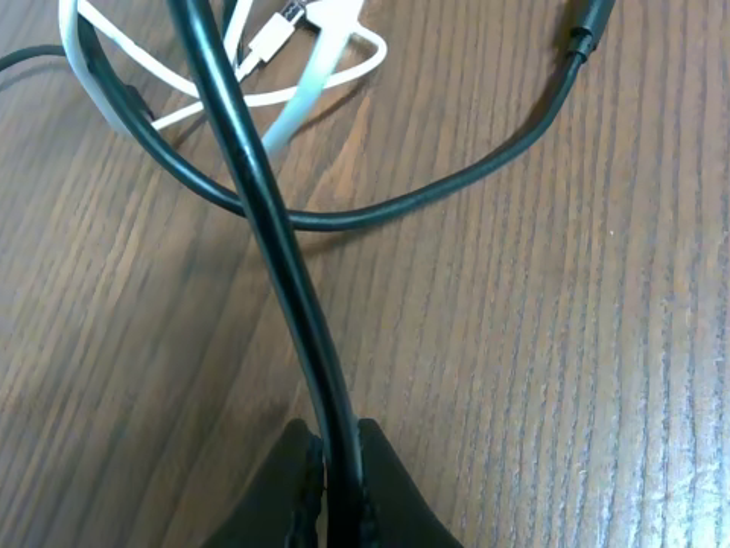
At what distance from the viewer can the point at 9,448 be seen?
0.542ft

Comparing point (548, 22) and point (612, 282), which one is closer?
point (612, 282)

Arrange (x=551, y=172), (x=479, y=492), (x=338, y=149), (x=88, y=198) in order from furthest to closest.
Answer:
(x=88, y=198), (x=338, y=149), (x=551, y=172), (x=479, y=492)

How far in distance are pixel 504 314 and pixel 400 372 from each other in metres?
0.03

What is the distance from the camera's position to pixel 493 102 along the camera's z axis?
0.526ft

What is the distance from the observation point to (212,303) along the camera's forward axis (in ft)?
0.54

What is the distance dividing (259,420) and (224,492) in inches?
0.88

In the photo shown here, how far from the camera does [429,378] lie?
5.43 inches

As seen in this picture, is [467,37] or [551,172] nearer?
[551,172]

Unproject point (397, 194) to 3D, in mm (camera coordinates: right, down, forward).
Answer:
(10, -25, 159)

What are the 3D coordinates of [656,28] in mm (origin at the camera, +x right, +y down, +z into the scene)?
(88, -75, 154)

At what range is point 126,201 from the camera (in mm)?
189

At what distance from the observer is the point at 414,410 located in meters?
0.14

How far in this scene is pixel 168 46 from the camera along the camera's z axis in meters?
0.21

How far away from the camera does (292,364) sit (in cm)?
14.9

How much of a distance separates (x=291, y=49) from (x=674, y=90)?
5.17 inches

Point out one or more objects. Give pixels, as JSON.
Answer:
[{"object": "black cable", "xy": [253, 181]}, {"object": "white cable", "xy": [309, 84]}]
